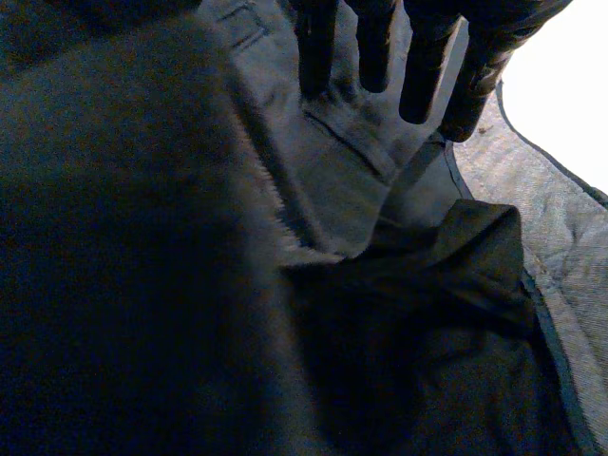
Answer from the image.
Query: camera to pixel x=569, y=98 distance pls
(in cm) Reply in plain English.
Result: From the viewpoint of this photo, pixel x=569, y=98 is 44.2 centimeters away.
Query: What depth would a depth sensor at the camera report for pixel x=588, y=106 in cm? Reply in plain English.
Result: From the look of it, pixel x=588, y=106 is 42.9 centimeters from the camera.
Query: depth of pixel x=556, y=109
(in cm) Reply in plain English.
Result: The camera sees pixel x=556, y=109 at a depth of 41.1 centimeters.
